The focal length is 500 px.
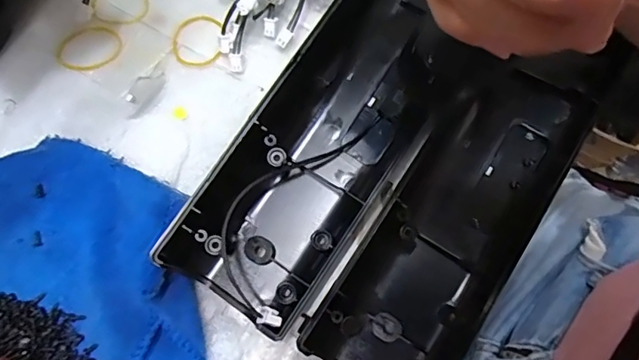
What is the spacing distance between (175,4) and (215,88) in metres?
0.055

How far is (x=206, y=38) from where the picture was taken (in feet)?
0.904

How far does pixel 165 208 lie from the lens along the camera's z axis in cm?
24.6

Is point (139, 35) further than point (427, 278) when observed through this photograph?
Yes

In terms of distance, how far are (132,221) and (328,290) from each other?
0.333 ft

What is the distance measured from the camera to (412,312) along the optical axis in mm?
239

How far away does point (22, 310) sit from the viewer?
0.768ft

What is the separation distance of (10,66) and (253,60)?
0.131 meters

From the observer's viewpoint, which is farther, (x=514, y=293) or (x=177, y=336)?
(x=514, y=293)

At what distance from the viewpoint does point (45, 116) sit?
257 mm

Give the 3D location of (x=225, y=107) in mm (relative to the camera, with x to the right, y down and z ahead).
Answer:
(-50, -39, 268)

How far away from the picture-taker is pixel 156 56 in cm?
27.1

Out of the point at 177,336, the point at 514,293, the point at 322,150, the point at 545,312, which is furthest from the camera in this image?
the point at 514,293

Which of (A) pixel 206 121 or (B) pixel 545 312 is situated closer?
(A) pixel 206 121

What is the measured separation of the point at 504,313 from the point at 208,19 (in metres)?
0.328

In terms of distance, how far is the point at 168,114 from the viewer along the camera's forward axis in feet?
0.865

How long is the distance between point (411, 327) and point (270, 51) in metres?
0.161

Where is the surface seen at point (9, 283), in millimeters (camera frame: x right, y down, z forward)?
(-149, 49, 240)

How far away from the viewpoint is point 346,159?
0.256 metres

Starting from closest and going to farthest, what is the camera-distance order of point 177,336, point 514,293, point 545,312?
1. point 177,336
2. point 545,312
3. point 514,293

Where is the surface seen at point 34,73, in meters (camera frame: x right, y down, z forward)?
(-0.152, -0.057, 0.267)

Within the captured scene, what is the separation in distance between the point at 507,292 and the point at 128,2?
0.374 metres

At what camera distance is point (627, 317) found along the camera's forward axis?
0.328 m
